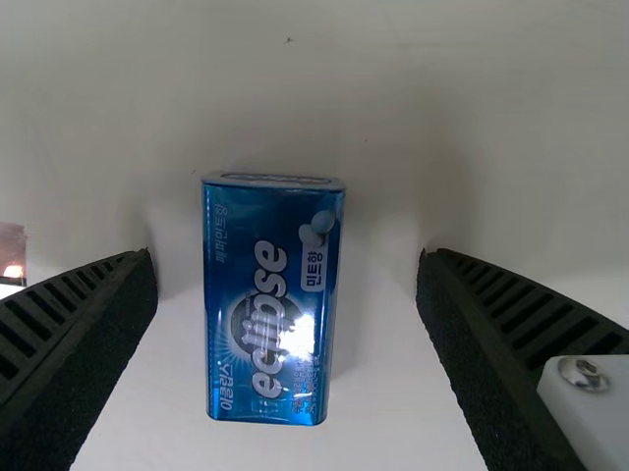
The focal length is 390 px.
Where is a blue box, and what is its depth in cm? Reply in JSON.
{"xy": [271, 228], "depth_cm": 10.2}
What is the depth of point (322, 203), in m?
0.101
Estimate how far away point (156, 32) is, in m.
0.110
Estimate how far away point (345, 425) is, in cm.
14.4
